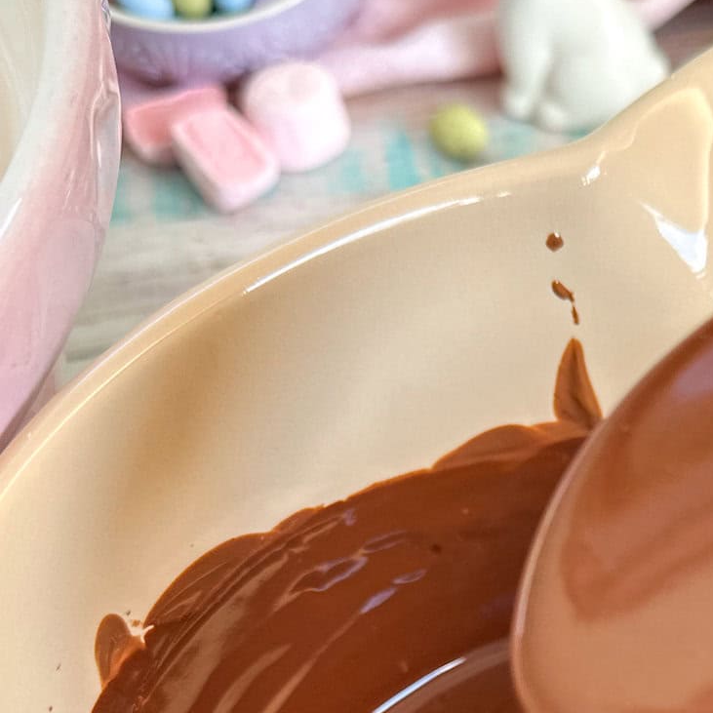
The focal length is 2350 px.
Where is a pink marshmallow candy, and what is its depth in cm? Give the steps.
Position in the image: (297, 113)
Edges: (261, 68), (334, 157)
Span in the image = √((334 - 261)² + (157 - 68)²) = 115 px
Physical span ≈ 2.9 cm
Depth = focal length × physical span / span in the image = 2350 × 2.9 / 115 = 59.3 cm
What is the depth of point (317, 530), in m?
0.511
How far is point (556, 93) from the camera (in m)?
0.595
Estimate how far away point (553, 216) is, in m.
0.487
